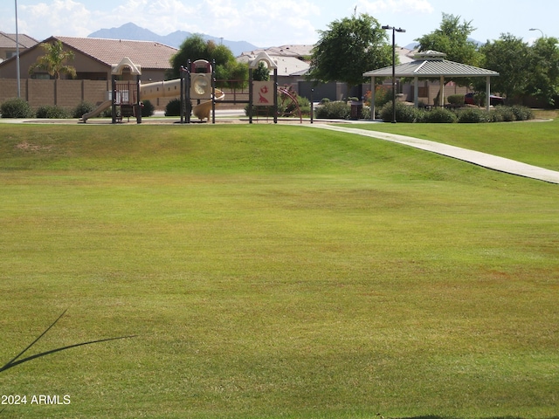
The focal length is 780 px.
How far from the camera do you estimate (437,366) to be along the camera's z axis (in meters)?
7.05

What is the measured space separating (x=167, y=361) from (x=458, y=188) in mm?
14246

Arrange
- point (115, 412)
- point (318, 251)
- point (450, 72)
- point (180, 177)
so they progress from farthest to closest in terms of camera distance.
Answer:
point (450, 72) → point (180, 177) → point (318, 251) → point (115, 412)

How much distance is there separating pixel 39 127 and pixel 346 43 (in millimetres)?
36565

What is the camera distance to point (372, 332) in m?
7.88

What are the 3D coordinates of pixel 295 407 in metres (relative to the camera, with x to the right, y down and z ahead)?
(0.13, 1.60, 6.29)

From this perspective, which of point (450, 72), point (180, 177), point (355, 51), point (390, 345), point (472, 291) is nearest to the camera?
point (390, 345)

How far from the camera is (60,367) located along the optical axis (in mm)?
6941

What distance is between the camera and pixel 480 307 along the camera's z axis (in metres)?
8.62

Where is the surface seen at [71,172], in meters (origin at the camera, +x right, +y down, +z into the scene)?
(-6.66, -1.19, 24.94)

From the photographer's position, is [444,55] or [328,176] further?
[444,55]

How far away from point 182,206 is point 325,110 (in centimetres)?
3131

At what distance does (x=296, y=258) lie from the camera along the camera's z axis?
10.9m

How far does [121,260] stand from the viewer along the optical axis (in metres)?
10.7

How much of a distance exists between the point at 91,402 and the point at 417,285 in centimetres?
454

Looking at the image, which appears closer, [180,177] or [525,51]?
[180,177]

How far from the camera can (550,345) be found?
7.51 metres

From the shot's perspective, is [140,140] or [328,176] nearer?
[328,176]

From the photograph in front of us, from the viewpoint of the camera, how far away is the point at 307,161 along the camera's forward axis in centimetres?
2655

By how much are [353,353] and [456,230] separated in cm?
623

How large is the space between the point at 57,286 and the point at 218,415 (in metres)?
3.90

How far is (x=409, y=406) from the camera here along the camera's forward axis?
629 cm

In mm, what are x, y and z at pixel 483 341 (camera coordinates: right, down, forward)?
(1986, 1289, 7594)
